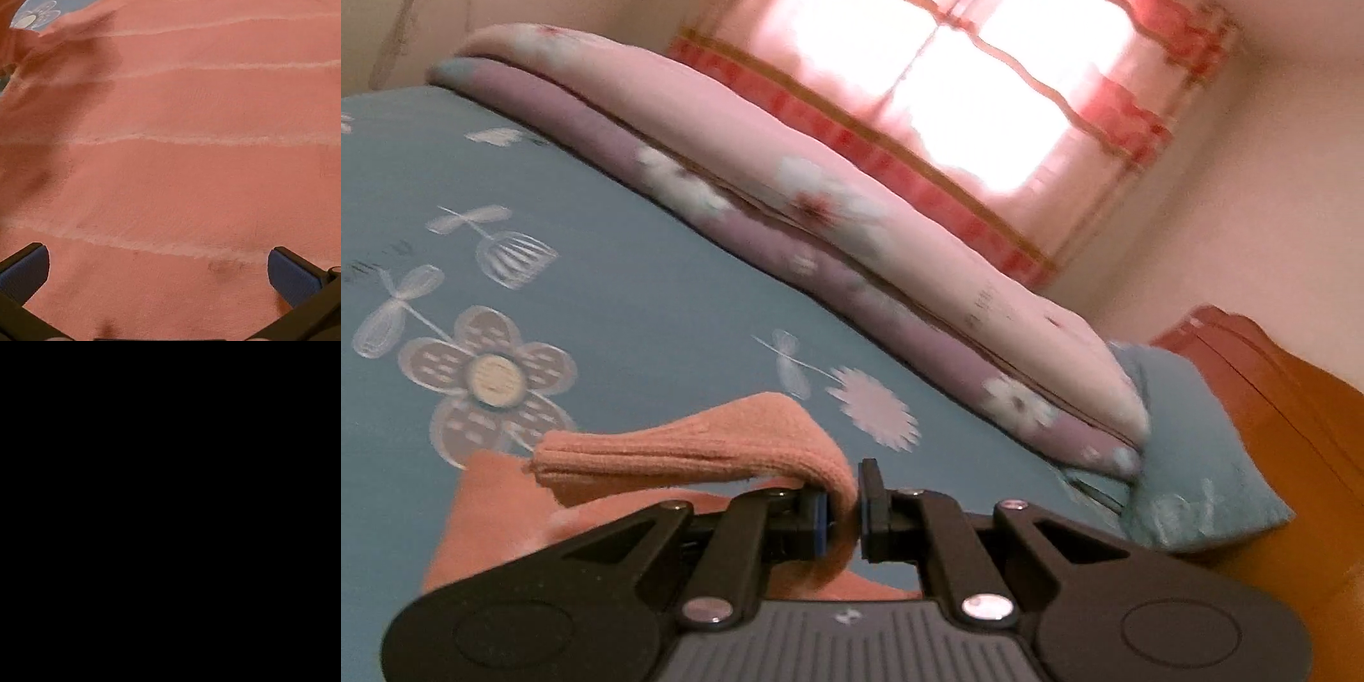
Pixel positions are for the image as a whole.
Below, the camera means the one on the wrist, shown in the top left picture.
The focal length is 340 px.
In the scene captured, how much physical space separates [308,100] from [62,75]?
10.39 inches

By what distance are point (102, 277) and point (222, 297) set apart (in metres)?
0.07

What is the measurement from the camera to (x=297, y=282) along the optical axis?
0.10 m

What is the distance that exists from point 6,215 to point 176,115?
16.0 centimetres

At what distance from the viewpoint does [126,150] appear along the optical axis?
0.851ft

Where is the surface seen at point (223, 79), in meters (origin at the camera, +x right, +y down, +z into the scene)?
(0.045, -0.077, 0.282)

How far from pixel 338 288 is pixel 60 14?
1.978 feet

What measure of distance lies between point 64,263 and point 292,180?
155 mm

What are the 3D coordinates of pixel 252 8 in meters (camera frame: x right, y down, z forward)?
(0.094, -0.183, 0.350)

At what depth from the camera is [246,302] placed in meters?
0.17

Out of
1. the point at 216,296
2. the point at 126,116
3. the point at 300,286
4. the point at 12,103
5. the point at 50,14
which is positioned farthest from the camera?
the point at 50,14

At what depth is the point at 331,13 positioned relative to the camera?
30.6 cm

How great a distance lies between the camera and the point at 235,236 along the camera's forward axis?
19.1cm

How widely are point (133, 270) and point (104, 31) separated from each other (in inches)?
12.77

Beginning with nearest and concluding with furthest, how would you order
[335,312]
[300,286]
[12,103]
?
[335,312] → [300,286] → [12,103]

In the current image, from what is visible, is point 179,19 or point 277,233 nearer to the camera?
point 277,233

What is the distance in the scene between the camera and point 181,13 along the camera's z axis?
0.39 m

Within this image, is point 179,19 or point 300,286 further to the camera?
point 179,19

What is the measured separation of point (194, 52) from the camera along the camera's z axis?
320mm

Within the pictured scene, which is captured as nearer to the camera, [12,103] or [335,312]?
[335,312]

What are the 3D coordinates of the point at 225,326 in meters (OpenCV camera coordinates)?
(0.029, 0.080, 0.161)

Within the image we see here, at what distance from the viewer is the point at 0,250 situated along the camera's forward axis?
0.23 meters

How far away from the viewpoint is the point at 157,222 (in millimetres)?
212
